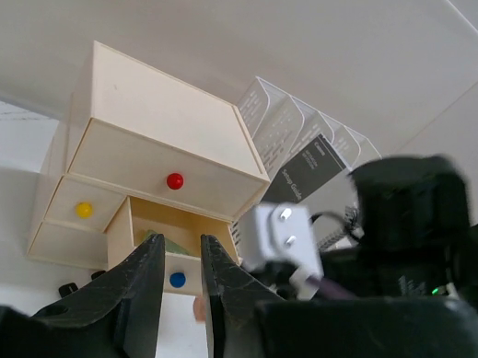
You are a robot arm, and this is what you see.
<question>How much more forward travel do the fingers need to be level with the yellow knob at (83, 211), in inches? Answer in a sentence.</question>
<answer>The approach-axis offset between the TCP and the yellow knob at (83, 211) is 6.7 inches.</answer>
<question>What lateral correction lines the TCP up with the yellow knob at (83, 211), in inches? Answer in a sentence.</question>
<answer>Measured sideways from the fingers, the position of the yellow knob at (83, 211) is 4.8 inches to the left.</answer>
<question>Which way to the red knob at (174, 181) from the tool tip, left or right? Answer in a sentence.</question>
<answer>To bring the tool in line with the red knob at (174, 181), nudge it left.</answer>
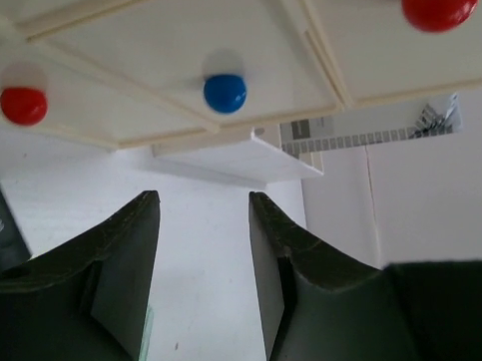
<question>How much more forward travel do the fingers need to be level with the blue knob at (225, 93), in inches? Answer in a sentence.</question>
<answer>The approach-axis offset between the TCP and the blue knob at (225, 93) is 1.7 inches.</answer>
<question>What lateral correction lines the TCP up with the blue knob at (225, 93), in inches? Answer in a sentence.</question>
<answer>Measured sideways from the fingers, the position of the blue knob at (225, 93) is 0.4 inches to the right.</answer>
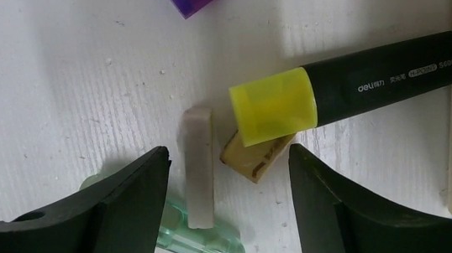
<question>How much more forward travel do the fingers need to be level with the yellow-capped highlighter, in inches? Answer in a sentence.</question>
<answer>The approach-axis offset between the TCP and the yellow-capped highlighter is 0.5 inches.</answer>
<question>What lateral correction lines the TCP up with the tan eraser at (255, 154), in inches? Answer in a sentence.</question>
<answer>Measured sideways from the fingers, the position of the tan eraser at (255, 154) is 0.5 inches to the right.</answer>
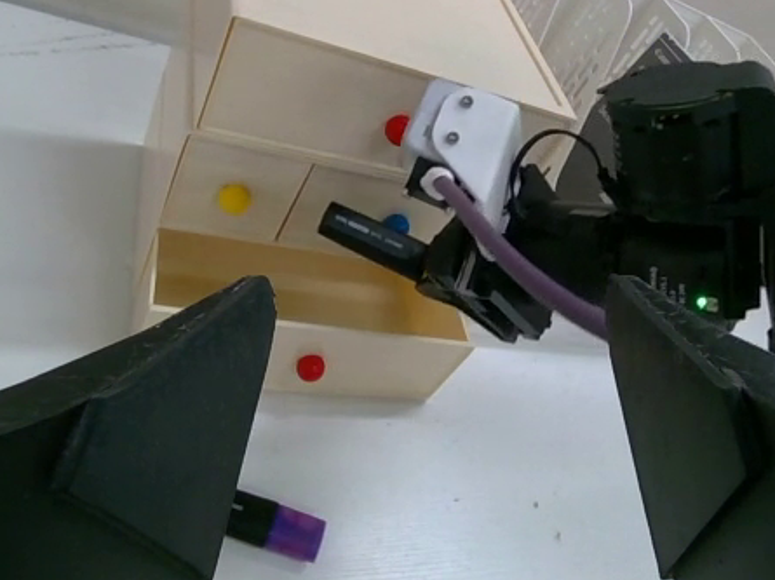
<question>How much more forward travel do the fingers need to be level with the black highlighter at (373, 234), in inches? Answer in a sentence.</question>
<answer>The approach-axis offset between the TCP and the black highlighter at (373, 234) is 5.8 inches.</answer>
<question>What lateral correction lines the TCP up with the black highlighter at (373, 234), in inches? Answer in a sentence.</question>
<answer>Measured sideways from the fingers, the position of the black highlighter at (373, 234) is 1.6 inches to the left.</answer>
